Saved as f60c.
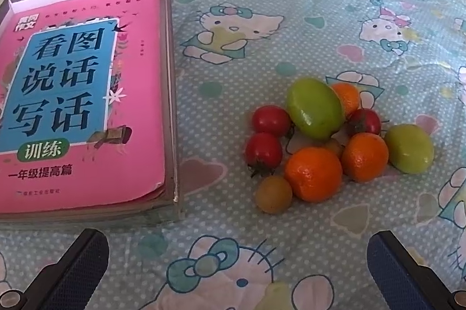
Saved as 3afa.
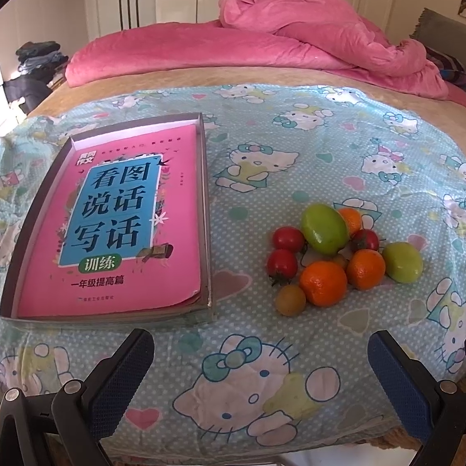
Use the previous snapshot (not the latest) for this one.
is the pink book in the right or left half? left
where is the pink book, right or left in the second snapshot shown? left
